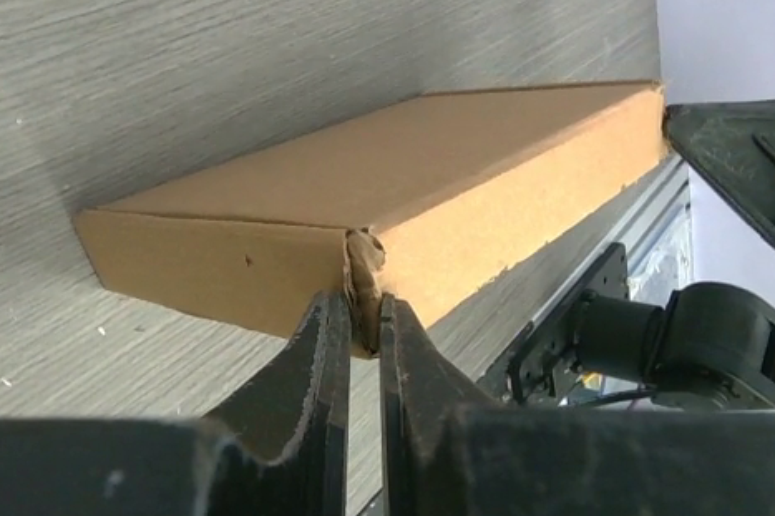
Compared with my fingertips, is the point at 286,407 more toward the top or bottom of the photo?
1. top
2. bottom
2. bottom
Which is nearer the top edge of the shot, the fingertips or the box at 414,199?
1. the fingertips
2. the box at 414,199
2. the box at 414,199
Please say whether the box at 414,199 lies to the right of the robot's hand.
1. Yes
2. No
1. Yes
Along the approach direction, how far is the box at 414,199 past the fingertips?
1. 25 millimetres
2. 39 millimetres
1. 25 millimetres
